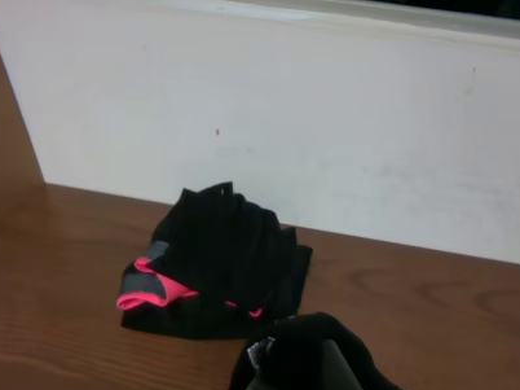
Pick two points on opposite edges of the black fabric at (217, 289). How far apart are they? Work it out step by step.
Physical size ~ 20.6 cm
Endpoints: (201, 337), (249, 202)
Size in the image = sqrt((249 - 201)**2 + (337 - 202)**2) = 143 px
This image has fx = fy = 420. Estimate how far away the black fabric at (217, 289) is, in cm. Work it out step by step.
Depth = focal length * physical size / size in the image = 420 * 20.6 / 143 = 60.5 cm
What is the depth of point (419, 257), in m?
0.735
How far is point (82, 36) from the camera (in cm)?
62.2
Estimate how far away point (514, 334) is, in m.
0.622
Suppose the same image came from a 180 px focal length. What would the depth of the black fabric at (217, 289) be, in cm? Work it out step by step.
Depth = focal length * physical size / size in the image = 180 * 20.6 / 143 = 25.9 cm
